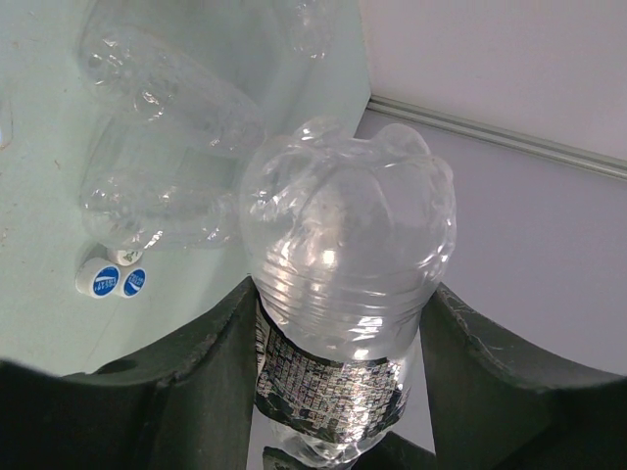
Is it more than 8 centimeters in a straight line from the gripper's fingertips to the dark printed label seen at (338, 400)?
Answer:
No.
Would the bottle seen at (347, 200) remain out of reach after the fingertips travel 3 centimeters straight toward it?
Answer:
Yes.
